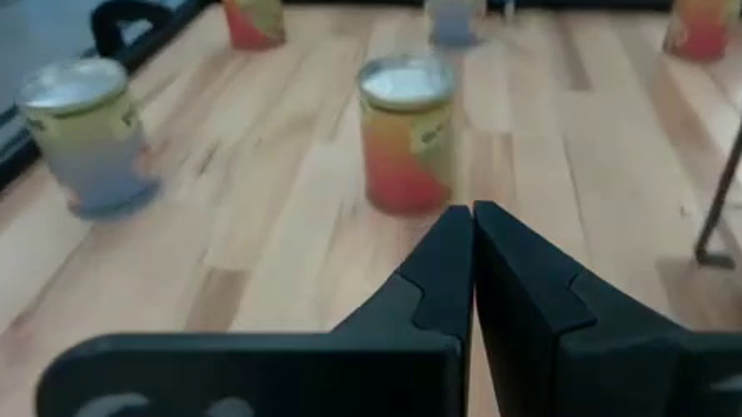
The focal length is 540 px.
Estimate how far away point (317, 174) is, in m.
0.435
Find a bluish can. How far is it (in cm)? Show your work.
Position in the image: (77, 107)
Opposite edges: (64, 62), (109, 211)
Size in the image = sqrt((109 - 64)^2 + (211 - 62)^2) = 156 px
True size ≈ 10.9 cm
Distance = focal length * true size / size in the image = 540 * 10.9 / 156 = 37.7 cm
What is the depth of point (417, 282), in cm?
7.1
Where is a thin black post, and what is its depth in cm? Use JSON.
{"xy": [707, 259], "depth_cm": 35.5}
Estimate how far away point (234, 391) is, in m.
0.036
